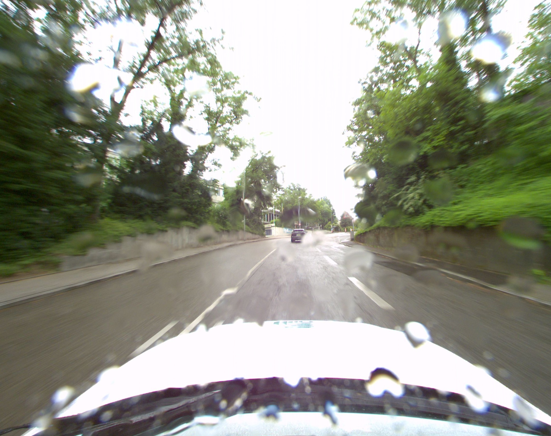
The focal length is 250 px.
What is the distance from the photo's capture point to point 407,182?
442 inches

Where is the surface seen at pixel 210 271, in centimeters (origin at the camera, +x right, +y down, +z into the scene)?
(-235, 196, 916)

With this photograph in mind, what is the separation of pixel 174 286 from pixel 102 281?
2798 mm

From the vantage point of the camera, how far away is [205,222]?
23512 mm

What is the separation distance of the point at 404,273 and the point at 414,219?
5293 millimetres

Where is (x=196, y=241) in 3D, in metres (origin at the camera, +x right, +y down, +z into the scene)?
(-6.61, 2.02, 21.28)

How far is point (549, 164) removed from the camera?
7.74 meters

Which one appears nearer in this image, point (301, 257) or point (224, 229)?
point (301, 257)

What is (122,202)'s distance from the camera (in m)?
15.2

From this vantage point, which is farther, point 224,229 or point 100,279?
point 224,229

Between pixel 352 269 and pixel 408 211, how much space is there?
5.33 meters

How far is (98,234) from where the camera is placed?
11.5 metres

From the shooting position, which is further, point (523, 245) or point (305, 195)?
point (305, 195)

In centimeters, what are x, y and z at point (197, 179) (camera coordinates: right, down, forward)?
(-684, -332, 2243)

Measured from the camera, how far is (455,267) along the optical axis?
835cm

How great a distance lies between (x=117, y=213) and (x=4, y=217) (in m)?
7.10

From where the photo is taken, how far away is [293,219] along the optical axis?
74.0 m

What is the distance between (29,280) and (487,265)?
14046 millimetres

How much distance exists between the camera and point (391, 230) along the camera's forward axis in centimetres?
1518

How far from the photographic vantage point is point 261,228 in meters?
47.9

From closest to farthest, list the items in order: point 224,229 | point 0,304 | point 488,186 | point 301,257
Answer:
point 0,304 < point 488,186 < point 301,257 < point 224,229

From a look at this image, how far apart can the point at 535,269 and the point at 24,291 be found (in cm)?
1278

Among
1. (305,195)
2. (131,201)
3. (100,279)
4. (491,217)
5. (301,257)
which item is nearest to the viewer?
(491,217)
